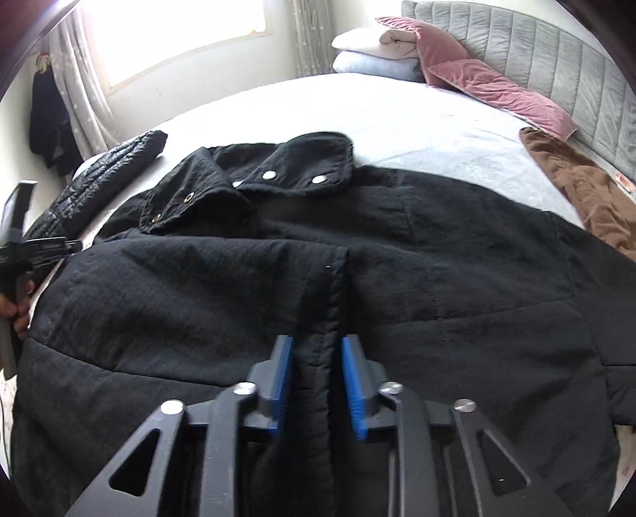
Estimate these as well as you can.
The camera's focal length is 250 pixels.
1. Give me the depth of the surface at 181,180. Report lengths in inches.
About 8 inches from the camera.
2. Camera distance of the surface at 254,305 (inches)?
Estimated at 5 inches.
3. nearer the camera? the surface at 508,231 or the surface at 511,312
Should be the surface at 511,312.
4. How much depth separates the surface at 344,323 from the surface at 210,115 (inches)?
It's 20 inches farther away.
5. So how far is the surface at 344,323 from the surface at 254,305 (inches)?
Around 2 inches, point to point.
